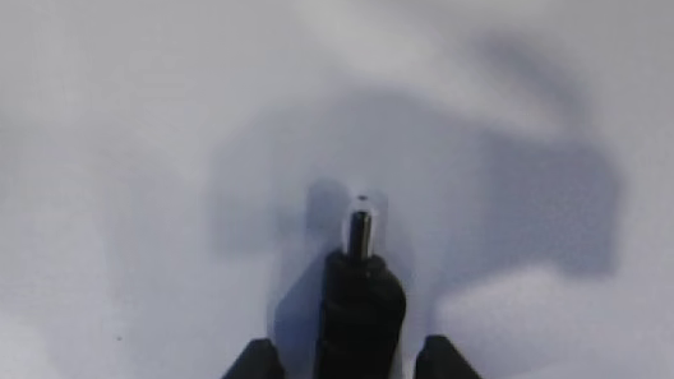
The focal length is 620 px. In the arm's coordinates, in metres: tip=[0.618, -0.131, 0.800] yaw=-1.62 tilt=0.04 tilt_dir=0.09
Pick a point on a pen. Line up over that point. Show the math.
Pen: at (349, 365)
Where the gripper would land: (343, 356)
Error right in the image: about 0.001 m
Error up in the image: about 0.001 m
Image right, in the arm's axes = (cos(yaw), sin(yaw)) = (cos(-1.62), sin(-1.62)) = (-0.049, -0.999)
Image up, in the arm's axes = (-sin(yaw), cos(yaw)) = (0.999, -0.049)
Move = error right * image right + error up * image up = 0.001 * (-0.049, -0.999) + 0.001 * (0.999, -0.049) = (0.001, -0.001) m
Goal = tip + move = (0.618, -0.131) + (0.001, -0.001) = (0.619, -0.132) m
Distance to move = sqrt(0.001^2 + (-0.001)^2) = 0.001 m
Lined up already (within 0.02 m)? 0.001 < 0.02, so yes
